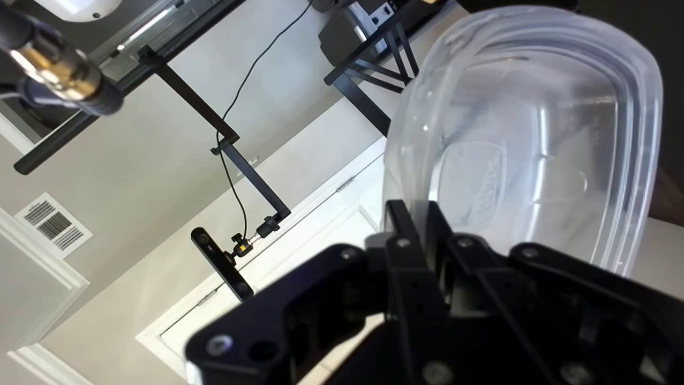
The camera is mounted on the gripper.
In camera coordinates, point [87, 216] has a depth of 83.8 in.
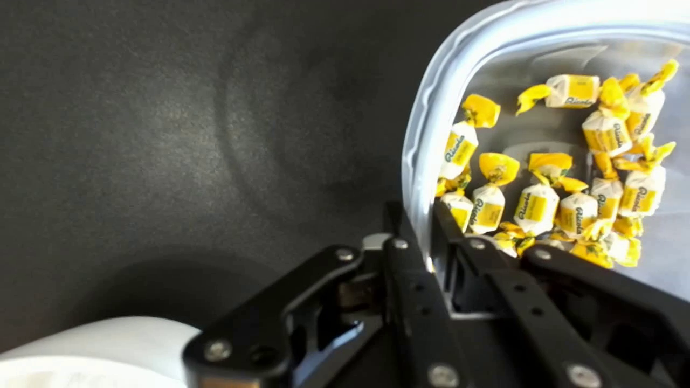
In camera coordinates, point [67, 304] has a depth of 8.5 in.
